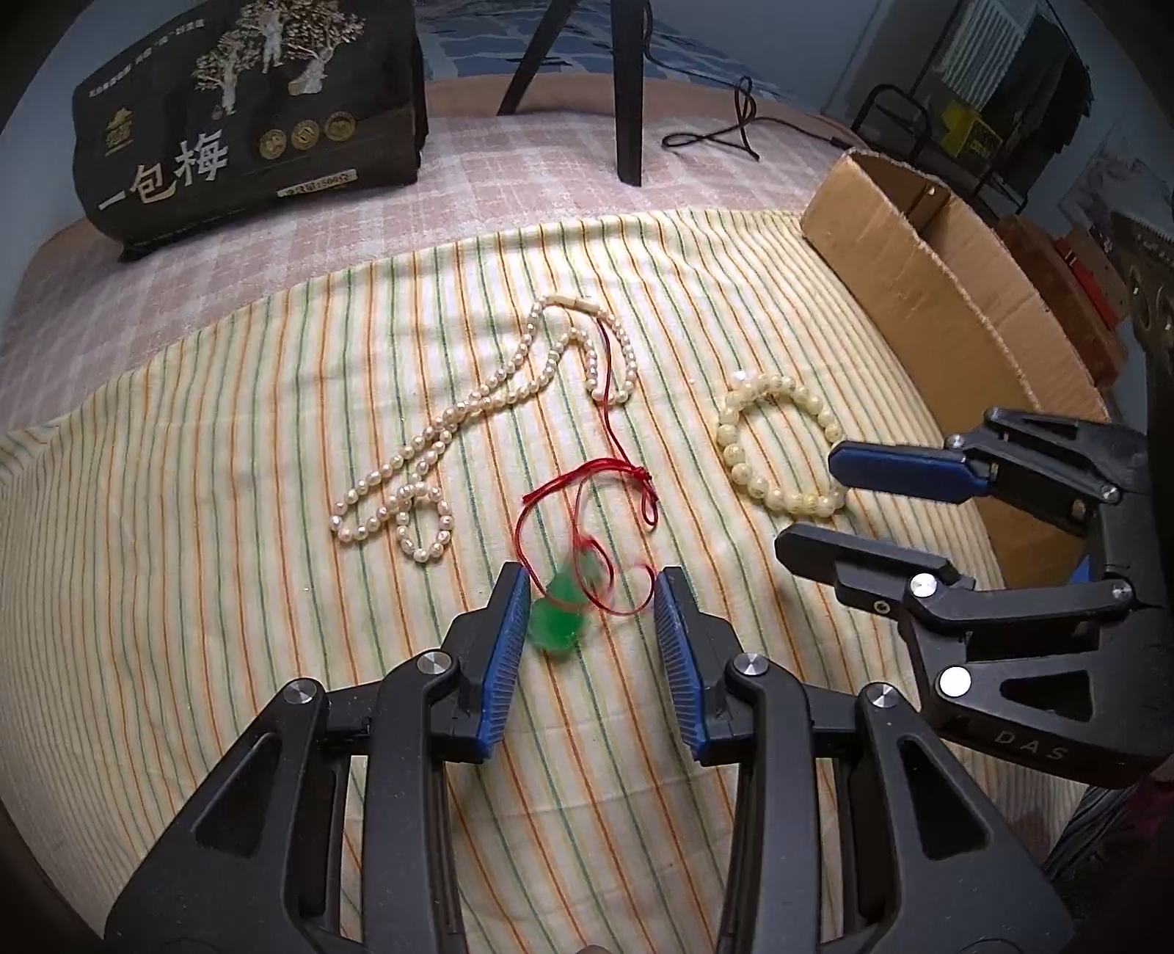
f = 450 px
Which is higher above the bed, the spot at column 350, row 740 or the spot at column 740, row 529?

The spot at column 350, row 740

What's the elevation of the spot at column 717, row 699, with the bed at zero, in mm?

50 mm

